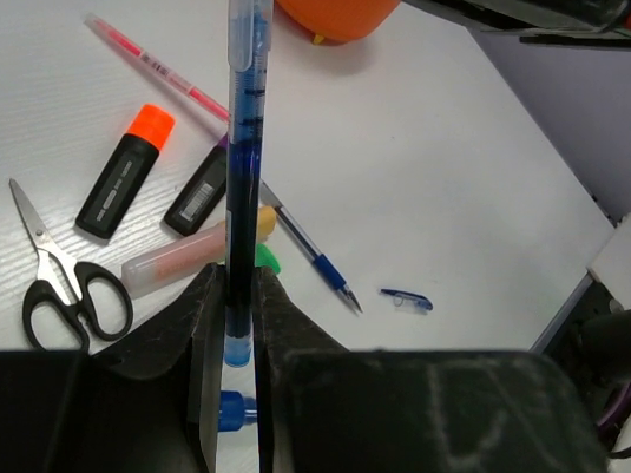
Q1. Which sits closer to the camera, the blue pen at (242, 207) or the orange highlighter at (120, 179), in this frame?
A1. the blue pen

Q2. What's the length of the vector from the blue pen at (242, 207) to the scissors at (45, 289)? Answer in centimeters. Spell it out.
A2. seventeen centimetres

